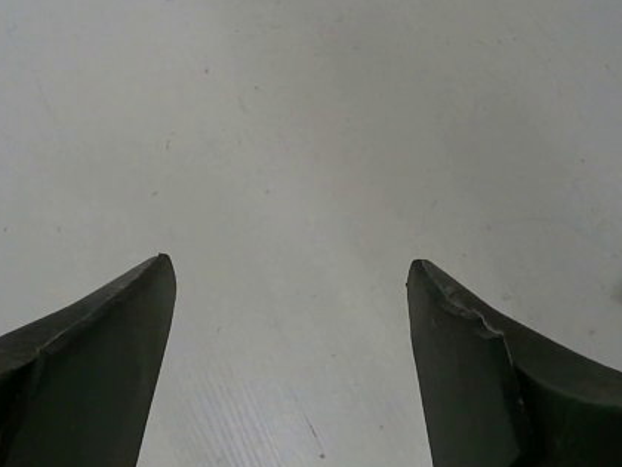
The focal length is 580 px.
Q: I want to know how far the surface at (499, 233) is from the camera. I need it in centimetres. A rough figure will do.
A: Around 33cm
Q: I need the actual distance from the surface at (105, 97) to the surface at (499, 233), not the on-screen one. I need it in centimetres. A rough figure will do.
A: Around 27cm
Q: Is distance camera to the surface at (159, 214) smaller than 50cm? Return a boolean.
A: True
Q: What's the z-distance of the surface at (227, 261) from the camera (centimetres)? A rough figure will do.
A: Around 35cm
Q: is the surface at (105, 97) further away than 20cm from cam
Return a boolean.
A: True
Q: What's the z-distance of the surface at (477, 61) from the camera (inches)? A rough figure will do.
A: Around 14in
